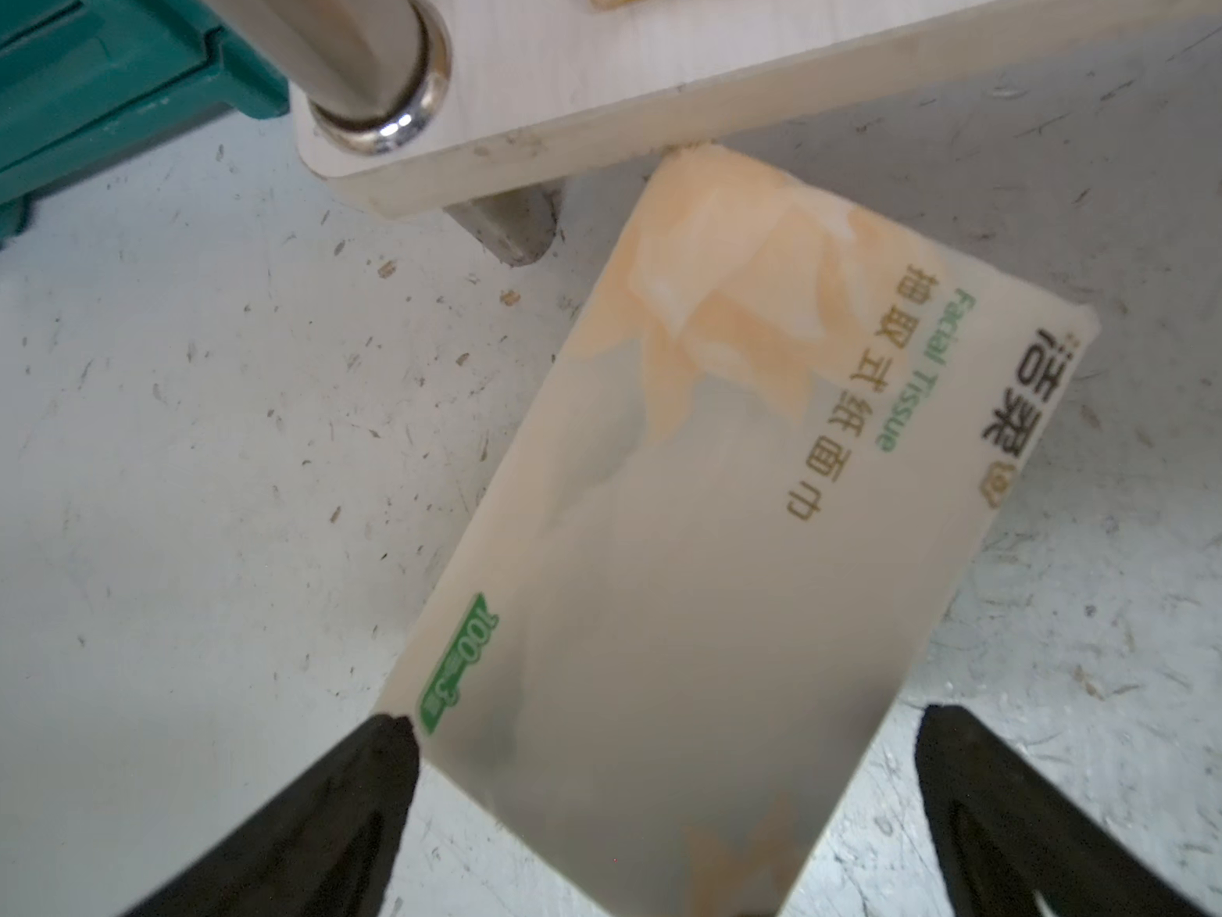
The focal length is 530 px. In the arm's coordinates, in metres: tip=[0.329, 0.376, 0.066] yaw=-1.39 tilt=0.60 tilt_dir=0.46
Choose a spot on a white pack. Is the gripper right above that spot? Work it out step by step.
White pack: pixel (705, 518)
Where the gripper would land: (655, 745)
Error right in the picture: about 0.009 m
Error up in the picture: about 0.038 m
Picture right, in the arm's axes = (cos(yaw), sin(yaw)) = (cos(-1.39), sin(-1.39)) = (0.180, -0.984)
Picture up, in the arm's axes = (-sin(yaw), cos(yaw)) = (0.984, 0.180)
Move = error right * picture right + error up * picture up = 0.009 * (0.180, -0.984) + 0.038 * (0.984, 0.180) = (0.039, -0.002) m
Target = tip + move = (0.329, 0.376) + (0.039, -0.002) = (0.368, 0.374) m
Distance to move = sqrt(0.039^2 + (-0.002)^2) = 0.039 m
Lined up (within 0.02 m)? 0.039 >= 0.02, so no
